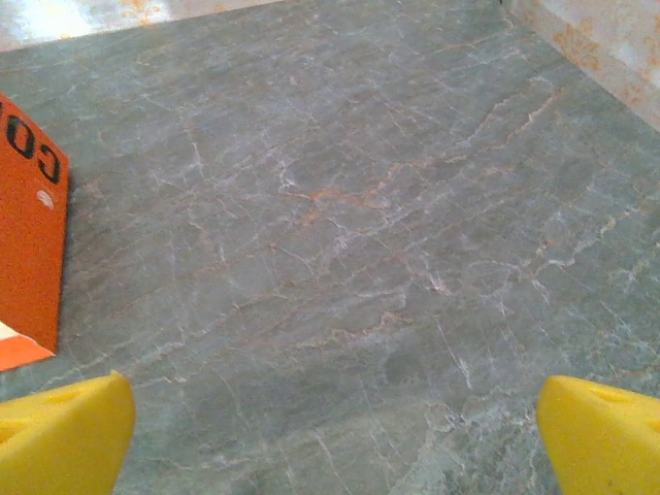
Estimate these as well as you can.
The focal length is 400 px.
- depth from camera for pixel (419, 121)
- About 260 millimeters
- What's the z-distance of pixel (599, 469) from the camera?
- About 73 millimeters
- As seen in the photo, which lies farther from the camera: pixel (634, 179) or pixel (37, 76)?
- Pixel (37, 76)
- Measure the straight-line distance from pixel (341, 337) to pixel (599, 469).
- About 110 millimeters
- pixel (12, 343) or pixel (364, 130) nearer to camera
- Pixel (12, 343)
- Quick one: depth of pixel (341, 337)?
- About 174 millimeters
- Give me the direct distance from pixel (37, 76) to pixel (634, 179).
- About 431 millimeters
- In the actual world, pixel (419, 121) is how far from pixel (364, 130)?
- About 36 millimeters
